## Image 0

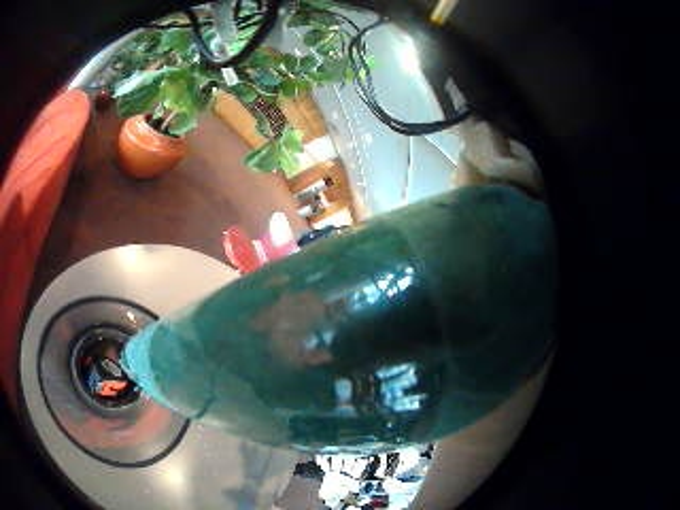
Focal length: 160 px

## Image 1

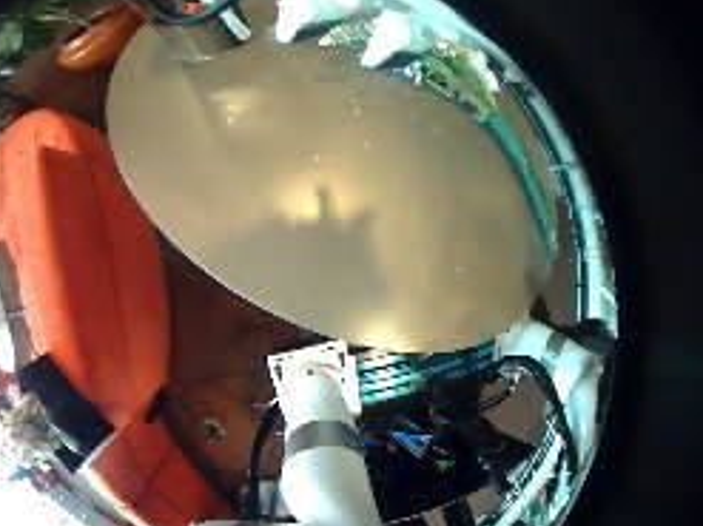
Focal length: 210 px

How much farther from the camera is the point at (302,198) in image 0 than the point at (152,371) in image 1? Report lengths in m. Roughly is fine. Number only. 5.8
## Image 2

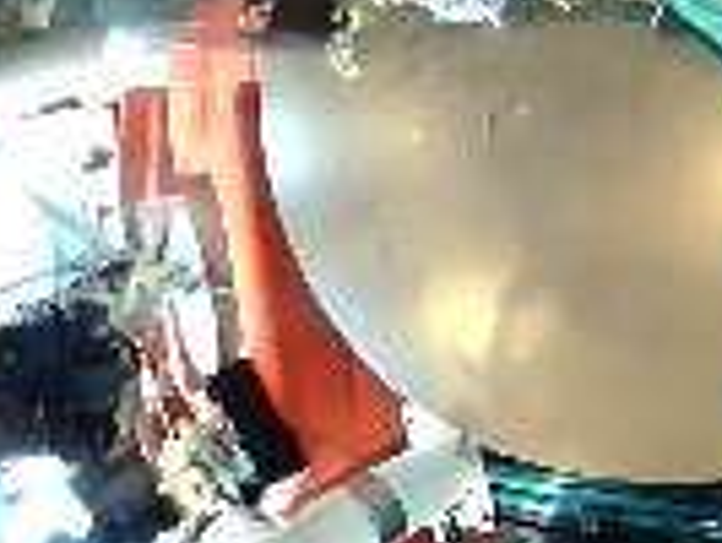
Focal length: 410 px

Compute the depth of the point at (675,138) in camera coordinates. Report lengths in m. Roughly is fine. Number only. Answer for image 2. 0.2
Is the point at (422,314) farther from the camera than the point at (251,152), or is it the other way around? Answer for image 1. point at (422,314)
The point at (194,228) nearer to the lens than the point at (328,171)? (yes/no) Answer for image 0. Yes.
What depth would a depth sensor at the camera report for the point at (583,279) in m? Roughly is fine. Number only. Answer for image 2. 0.3
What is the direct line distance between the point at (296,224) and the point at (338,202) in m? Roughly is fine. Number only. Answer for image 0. 2.5
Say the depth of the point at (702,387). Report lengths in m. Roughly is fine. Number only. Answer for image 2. 0.2
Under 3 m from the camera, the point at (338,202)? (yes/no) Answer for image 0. No.
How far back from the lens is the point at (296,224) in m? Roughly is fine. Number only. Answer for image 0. 5.0
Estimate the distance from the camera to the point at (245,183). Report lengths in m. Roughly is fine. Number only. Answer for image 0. 3.0
